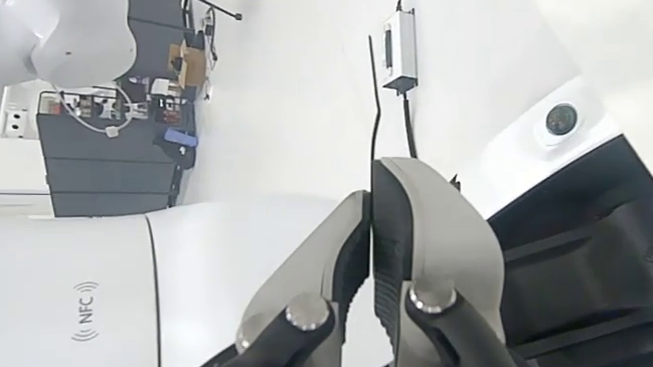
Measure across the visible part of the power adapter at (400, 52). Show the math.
Physical size ≈ 29.3 cm
Edges: (400, 10), (400, 95)
Apparent size = 95 − 10 = 85 px
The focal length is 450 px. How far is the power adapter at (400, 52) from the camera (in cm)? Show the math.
Depth = focal length × physical size ÷ apparent size = 450 × 29.3 ÷ 85 = 155.1 cm
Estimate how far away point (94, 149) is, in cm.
418.6
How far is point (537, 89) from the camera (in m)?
1.138
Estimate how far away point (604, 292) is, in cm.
66.1
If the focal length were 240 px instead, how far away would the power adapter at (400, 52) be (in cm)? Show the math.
Depth = focal length × physical size ÷ apparent size = 240 × 29.3 ÷ 85 = 82.7 cm
